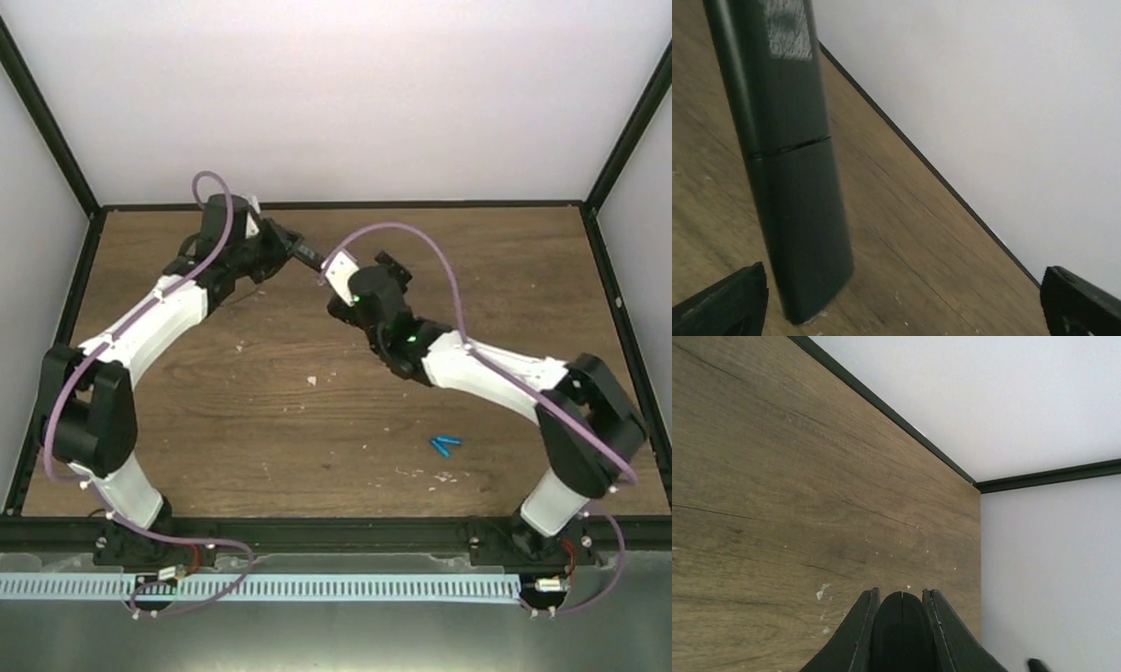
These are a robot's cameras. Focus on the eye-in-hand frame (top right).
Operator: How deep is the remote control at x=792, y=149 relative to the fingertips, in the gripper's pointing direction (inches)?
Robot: About 0.6 in.
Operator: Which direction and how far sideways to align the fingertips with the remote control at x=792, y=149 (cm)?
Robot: 3.9 cm left.
